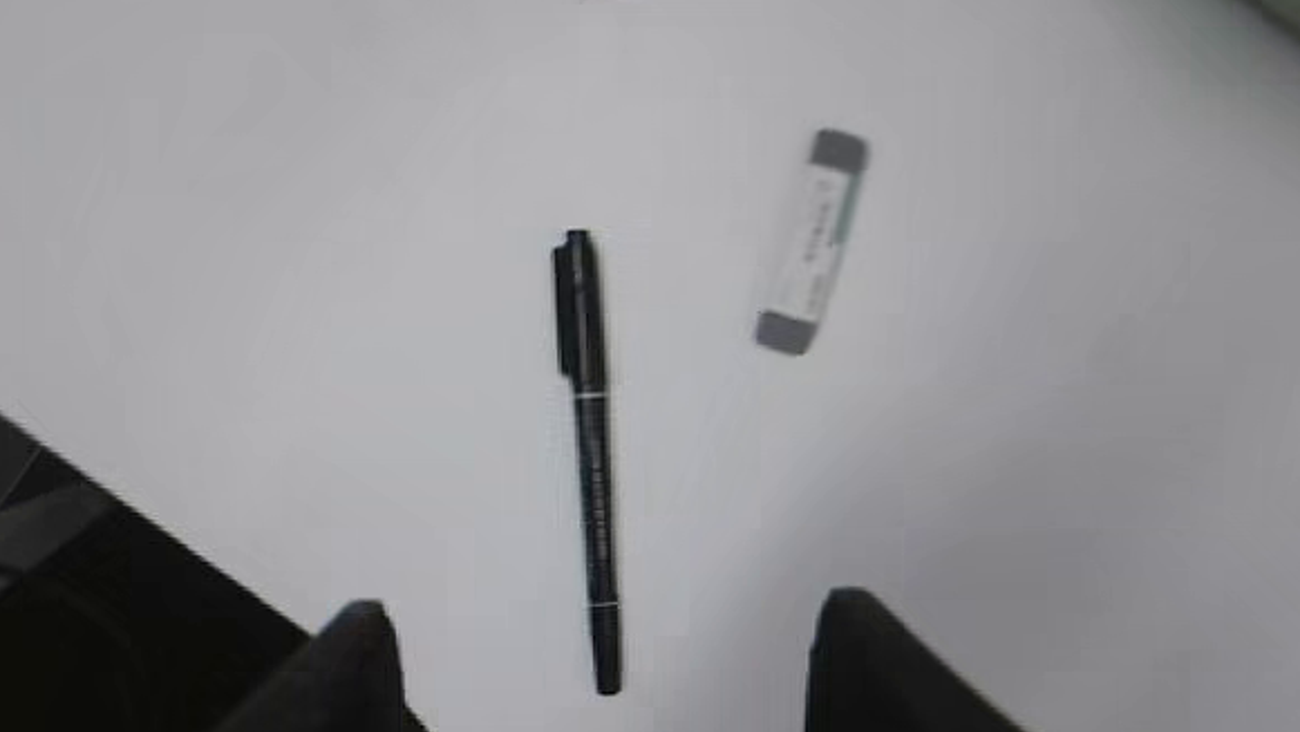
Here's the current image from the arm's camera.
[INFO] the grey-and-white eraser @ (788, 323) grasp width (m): 0.016
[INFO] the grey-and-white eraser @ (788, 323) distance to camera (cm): 31.2
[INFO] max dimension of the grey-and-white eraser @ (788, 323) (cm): 6.3
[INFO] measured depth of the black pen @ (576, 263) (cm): 31.4
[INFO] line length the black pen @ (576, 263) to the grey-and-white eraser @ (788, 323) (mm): 63
